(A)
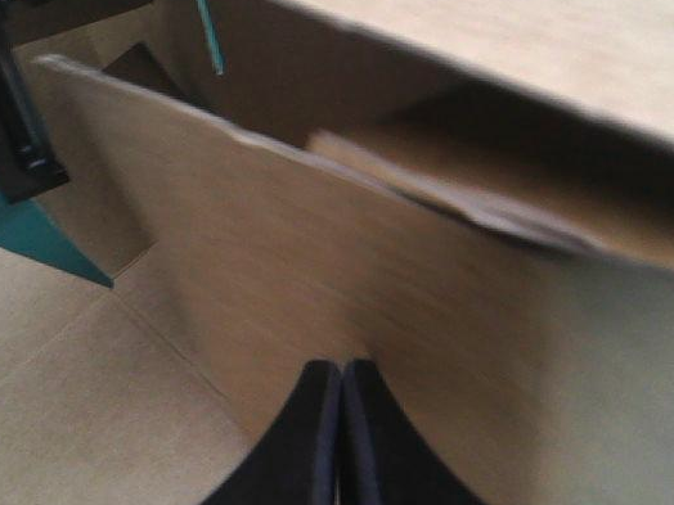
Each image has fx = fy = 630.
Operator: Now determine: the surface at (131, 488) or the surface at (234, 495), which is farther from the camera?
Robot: The surface at (131, 488)
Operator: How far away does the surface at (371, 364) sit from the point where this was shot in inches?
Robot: 4.6 inches
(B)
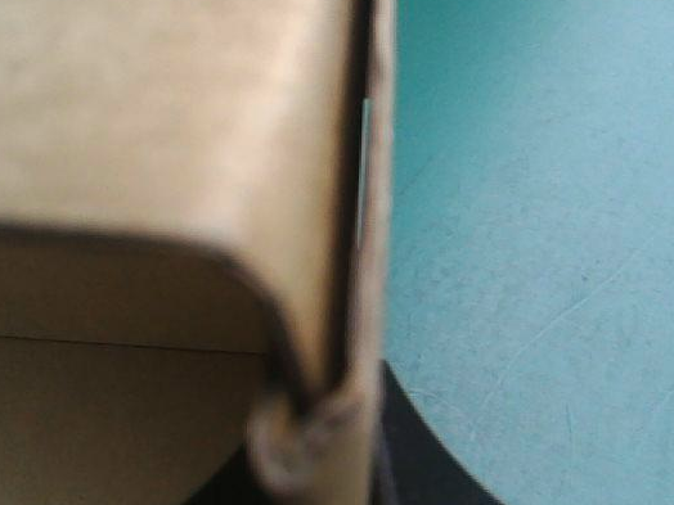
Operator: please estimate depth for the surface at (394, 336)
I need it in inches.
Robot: 9.4 inches
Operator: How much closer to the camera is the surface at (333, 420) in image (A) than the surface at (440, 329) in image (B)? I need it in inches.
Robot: 5.6 inches
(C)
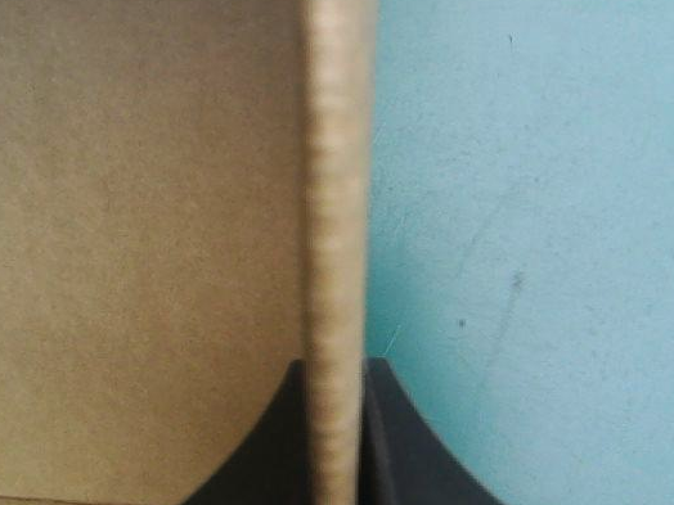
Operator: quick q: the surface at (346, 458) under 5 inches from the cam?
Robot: Yes
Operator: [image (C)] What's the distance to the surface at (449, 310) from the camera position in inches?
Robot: 13.9 inches
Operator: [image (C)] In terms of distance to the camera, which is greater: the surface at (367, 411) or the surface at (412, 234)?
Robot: The surface at (412, 234)
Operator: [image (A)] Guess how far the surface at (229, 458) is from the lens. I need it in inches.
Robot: 11.2 inches
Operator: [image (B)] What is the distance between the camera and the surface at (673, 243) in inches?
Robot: 9.9 inches
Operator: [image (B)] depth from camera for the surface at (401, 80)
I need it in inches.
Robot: 11.8 inches
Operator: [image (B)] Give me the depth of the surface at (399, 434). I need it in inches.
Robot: 3.6 inches
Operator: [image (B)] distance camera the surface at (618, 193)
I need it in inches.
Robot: 10.4 inches
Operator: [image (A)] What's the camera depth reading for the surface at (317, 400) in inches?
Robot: 4.0 inches
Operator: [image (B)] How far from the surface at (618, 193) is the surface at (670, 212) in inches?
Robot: 0.8 inches
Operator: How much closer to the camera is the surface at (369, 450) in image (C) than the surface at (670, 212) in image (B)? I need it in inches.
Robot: 6.6 inches
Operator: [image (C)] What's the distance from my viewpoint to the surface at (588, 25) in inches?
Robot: 14.6 inches
